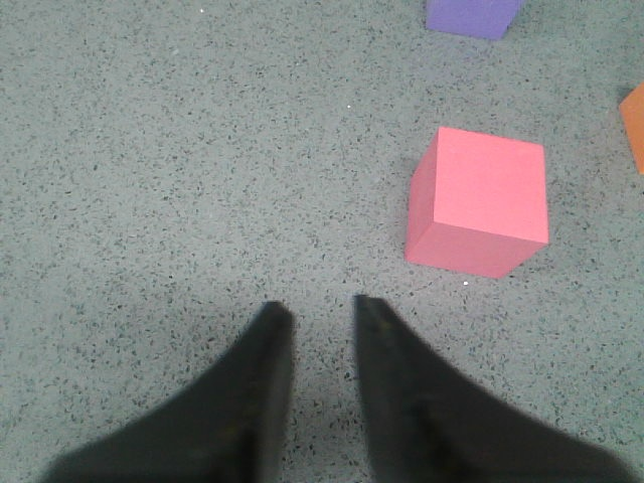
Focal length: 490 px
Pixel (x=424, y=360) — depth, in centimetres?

8.9 centimetres

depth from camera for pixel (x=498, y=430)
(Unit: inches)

2.6 inches

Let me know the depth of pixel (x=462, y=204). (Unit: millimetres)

256 millimetres

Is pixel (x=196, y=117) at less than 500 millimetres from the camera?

yes

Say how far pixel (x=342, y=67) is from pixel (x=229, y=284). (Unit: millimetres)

182 millimetres

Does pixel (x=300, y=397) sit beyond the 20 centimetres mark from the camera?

yes

